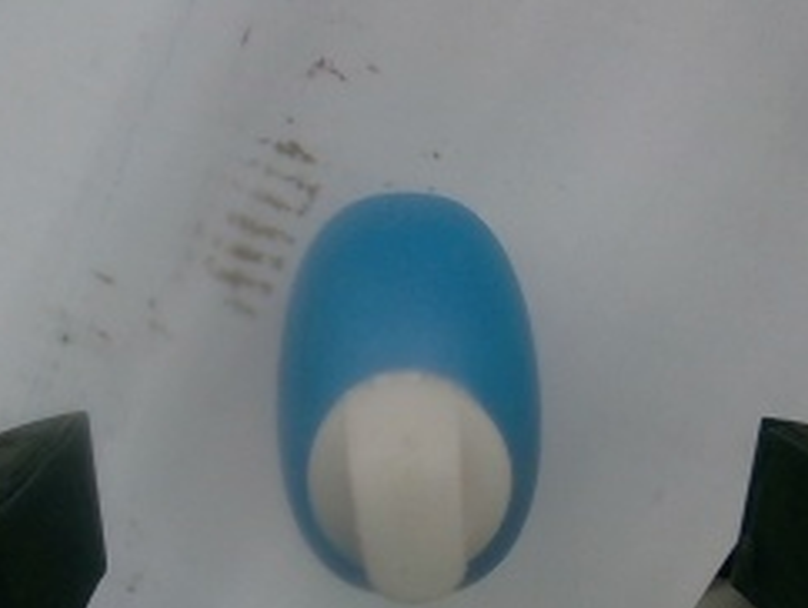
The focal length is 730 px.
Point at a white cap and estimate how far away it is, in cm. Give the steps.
Pixel: (409, 459)
Opposite edges: (338, 401), (478, 554)
Size in the image = sqrt((478 - 338)**2 + (554 - 401)**2) = 207 px
Actual size ~ 3.3 cm
Distance from the camera = focal length * actual size / size in the image = 730 * 3.3 / 207 = 11.6 cm
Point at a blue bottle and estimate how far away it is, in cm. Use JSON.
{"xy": [409, 389], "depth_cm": 11.7}
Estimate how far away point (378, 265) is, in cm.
13.8
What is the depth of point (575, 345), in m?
0.295
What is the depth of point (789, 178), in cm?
27.8
